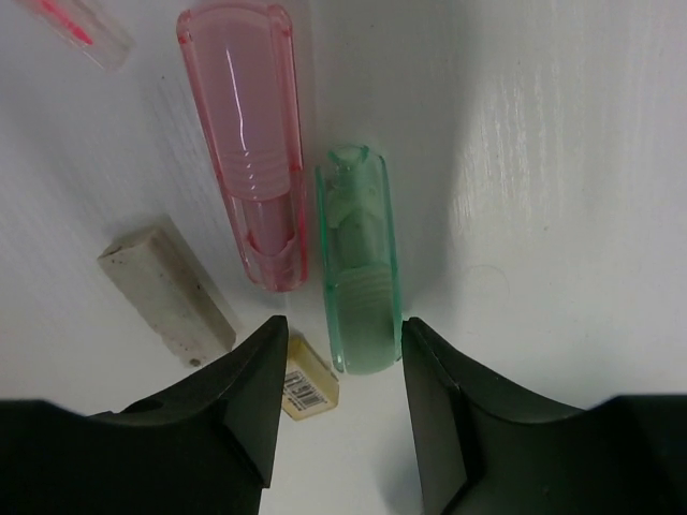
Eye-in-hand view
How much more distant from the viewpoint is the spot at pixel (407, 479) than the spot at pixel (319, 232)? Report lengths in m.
0.083
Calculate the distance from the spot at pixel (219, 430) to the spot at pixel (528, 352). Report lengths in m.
0.134
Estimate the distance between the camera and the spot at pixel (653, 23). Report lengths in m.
0.103
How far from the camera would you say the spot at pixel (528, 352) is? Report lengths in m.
0.167
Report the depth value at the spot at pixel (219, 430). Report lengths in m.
0.070
